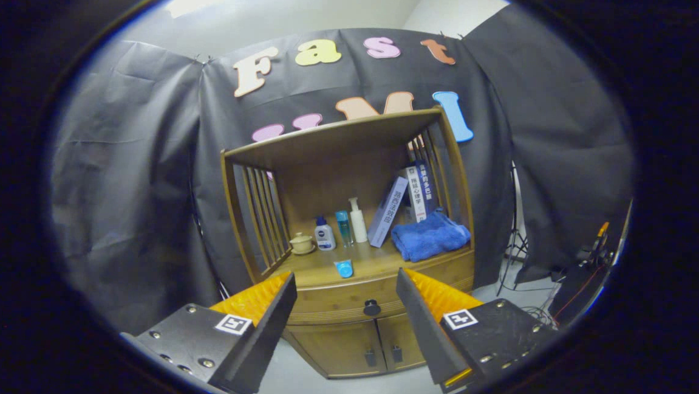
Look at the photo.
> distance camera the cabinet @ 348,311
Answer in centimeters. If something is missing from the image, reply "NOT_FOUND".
40.1 centimetres.
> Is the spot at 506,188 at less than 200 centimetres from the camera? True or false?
True.
